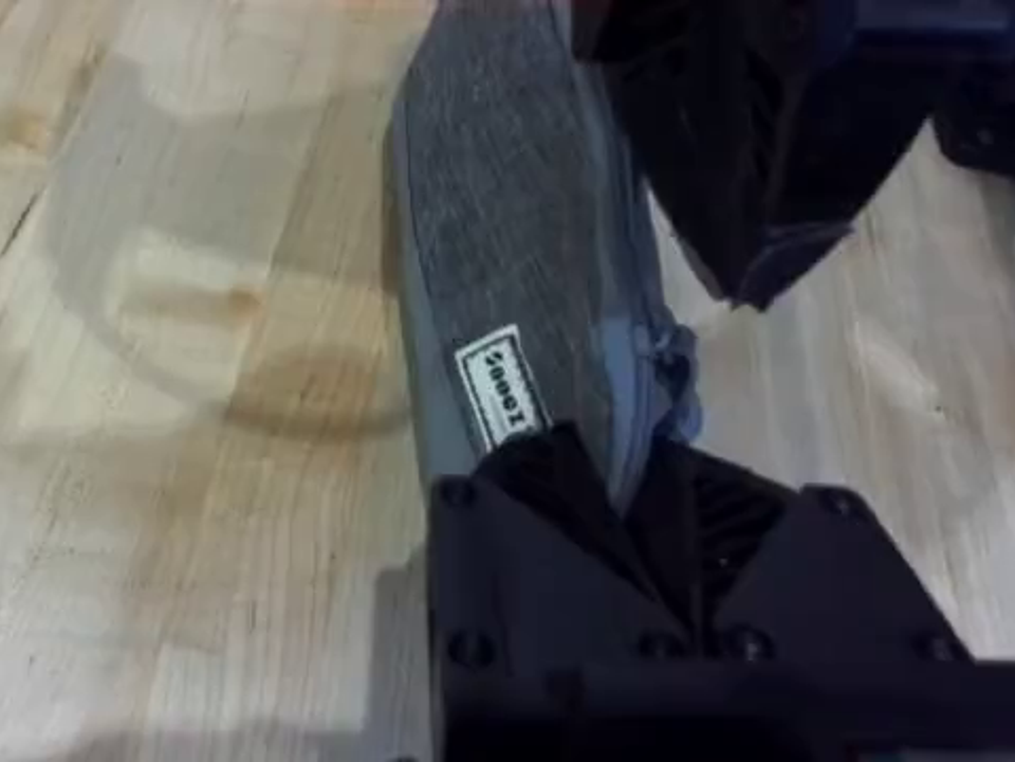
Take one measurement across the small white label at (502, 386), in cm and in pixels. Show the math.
Real size: about 1.9 cm
Endpoints: (468, 398), (530, 377)
Size in the image = sqrt((530 - 468)^2 + (398 - 377)^2) = 65 px
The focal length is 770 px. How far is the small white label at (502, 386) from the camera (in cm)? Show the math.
Distance = focal length * real size / size in the image = 770 * 1.9 / 65 = 22.5 cm
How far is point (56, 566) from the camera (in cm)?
22.1
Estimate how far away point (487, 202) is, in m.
0.23
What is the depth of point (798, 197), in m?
0.13
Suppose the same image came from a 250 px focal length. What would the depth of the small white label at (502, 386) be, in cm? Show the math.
Distance = focal length * real size / size in the image = 250 * 1.9 / 65 = 7.3 cm
